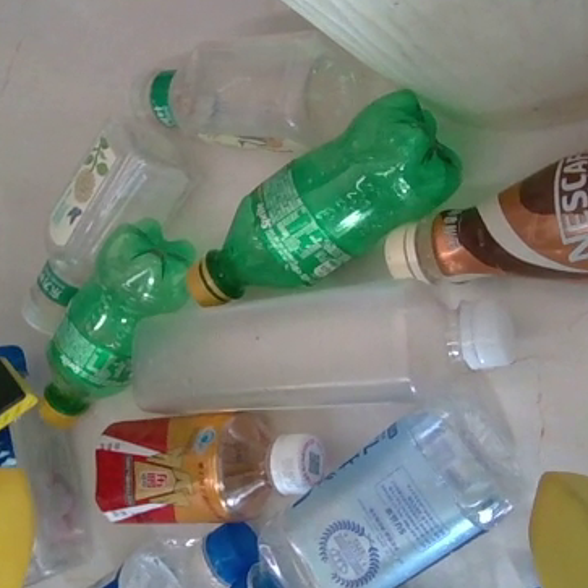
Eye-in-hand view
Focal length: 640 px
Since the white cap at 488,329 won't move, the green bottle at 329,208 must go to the right in the image to meet it.
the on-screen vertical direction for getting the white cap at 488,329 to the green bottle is up
